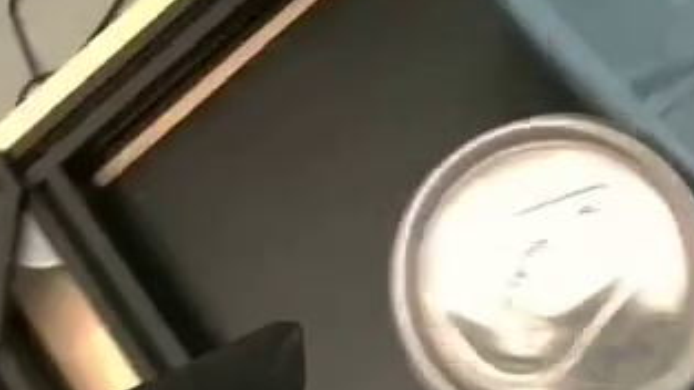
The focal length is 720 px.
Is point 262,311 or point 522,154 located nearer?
point 522,154

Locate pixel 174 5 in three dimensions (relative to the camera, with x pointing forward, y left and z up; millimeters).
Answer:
(284, 61, 69)

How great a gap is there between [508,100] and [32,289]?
0.193 m

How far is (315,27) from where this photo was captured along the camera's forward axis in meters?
0.286

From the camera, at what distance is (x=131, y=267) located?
0.918 feet

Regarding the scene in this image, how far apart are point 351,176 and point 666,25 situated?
125 millimetres

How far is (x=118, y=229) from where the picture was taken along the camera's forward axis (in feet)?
0.970

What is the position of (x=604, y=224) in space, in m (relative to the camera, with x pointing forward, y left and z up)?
(0.204, -0.076, -0.009)

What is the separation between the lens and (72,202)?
287 millimetres

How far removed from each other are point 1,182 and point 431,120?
0.161 meters

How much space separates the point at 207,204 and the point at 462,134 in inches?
4.03

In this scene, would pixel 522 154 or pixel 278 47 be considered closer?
pixel 522 154

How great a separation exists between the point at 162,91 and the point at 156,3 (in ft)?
0.106

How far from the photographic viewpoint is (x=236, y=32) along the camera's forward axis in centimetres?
28.6

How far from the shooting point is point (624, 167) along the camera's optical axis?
204mm

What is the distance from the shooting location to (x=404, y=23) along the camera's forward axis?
0.273 m

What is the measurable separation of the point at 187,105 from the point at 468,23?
4.48 inches

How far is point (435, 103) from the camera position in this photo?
0.867 feet

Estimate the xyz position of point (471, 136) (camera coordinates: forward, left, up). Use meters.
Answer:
(0.257, -0.045, 0.021)

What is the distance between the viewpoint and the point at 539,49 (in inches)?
9.91
